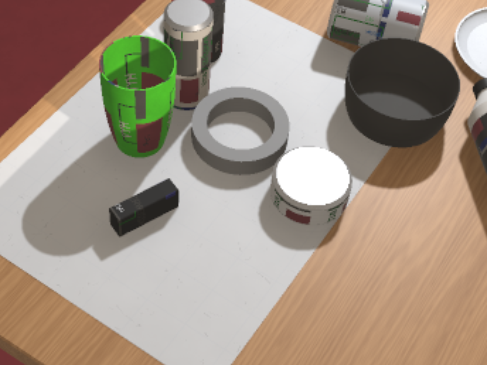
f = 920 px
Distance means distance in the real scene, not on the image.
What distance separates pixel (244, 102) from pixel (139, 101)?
Approx. 16.8 cm.
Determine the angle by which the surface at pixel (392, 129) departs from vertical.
Approx. 4°.
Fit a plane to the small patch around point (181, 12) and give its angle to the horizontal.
Approx. 0°.
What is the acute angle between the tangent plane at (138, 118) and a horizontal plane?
Approx. 87°.
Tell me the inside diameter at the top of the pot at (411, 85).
Approx. 12.5 cm.
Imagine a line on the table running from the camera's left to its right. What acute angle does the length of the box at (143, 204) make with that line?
Approx. 35°.
